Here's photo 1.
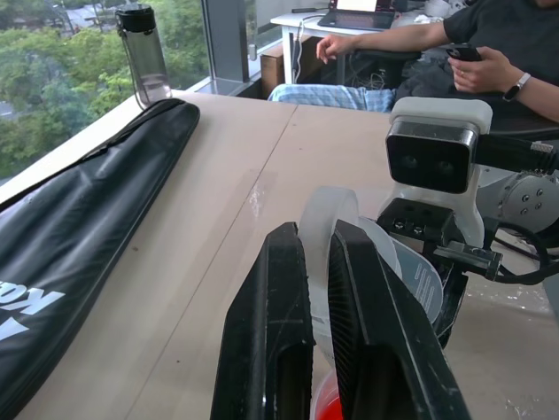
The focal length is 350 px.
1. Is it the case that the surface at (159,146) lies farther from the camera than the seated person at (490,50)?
No
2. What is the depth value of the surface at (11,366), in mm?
238 mm
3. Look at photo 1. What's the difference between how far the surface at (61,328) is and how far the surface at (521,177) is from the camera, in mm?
41 mm
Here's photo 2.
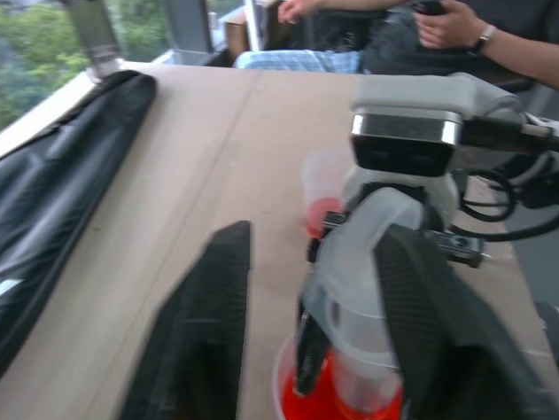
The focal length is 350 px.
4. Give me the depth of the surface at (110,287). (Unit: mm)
305 mm
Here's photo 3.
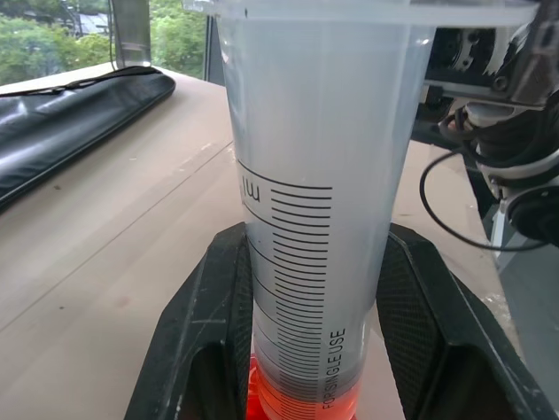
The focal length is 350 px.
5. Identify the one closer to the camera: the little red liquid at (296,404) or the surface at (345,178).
The surface at (345,178)
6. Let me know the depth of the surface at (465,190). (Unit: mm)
473 mm
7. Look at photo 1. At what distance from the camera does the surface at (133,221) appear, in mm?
375 mm
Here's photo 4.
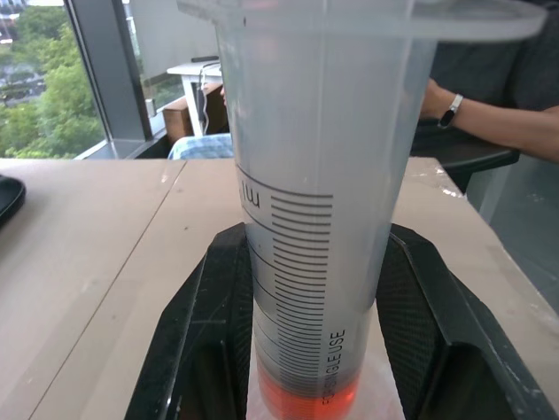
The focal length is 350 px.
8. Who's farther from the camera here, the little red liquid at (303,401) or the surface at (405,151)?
The little red liquid at (303,401)
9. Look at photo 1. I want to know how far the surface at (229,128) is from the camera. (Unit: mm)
592 mm
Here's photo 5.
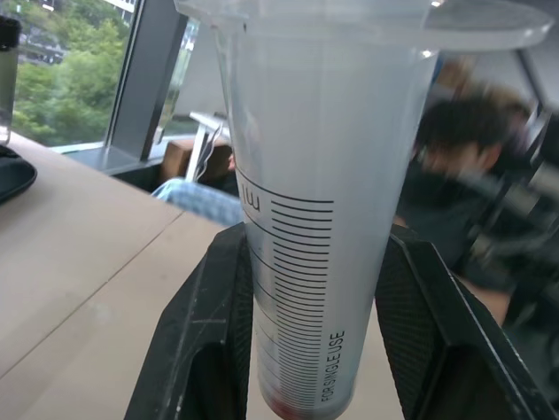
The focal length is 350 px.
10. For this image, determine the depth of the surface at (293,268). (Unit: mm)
71 mm
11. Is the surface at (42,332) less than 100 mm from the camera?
No
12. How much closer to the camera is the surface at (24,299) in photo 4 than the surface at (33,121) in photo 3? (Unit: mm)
86 mm
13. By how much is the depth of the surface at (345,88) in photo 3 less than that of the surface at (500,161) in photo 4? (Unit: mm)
544 mm
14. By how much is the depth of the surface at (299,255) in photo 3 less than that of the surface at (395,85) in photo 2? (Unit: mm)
83 mm
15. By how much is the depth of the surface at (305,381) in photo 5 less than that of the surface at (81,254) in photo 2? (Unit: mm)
238 mm
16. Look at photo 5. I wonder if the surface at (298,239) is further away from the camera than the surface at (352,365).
No
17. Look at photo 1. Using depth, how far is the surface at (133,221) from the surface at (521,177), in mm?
352 mm
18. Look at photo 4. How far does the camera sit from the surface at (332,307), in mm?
77 mm
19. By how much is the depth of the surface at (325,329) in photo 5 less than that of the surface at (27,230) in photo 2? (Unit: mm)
225 mm
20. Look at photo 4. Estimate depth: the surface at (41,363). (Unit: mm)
206 mm
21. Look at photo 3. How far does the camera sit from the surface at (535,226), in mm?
273 mm
